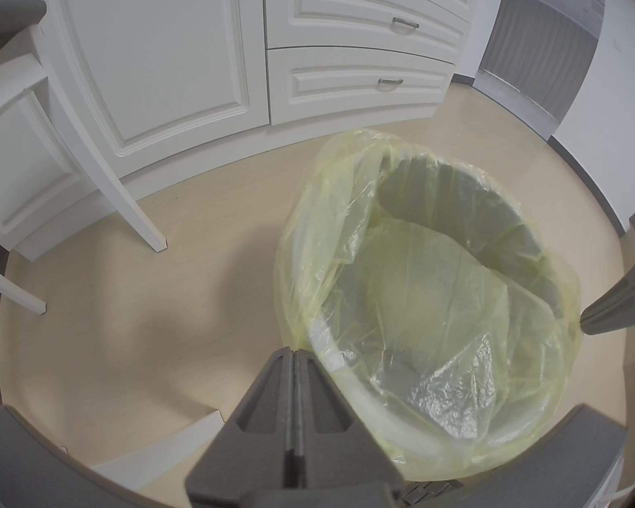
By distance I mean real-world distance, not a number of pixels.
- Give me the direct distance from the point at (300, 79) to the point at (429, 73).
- approx. 530 millimetres
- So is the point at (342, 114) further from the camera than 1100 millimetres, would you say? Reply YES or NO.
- NO
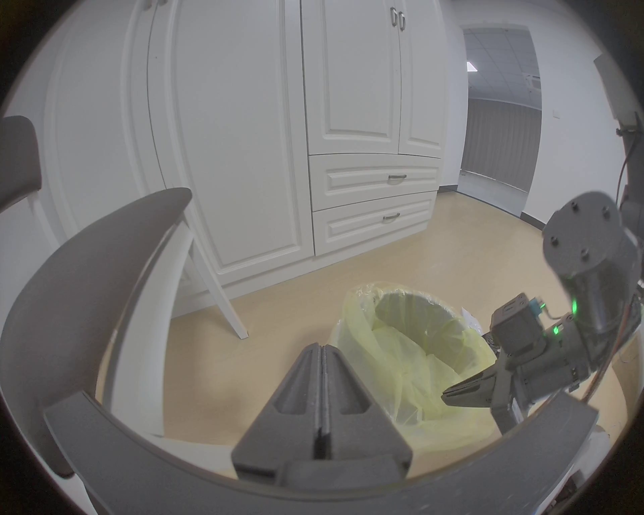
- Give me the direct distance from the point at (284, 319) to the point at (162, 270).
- approx. 436 millimetres
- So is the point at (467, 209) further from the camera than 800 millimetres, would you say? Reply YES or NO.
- YES
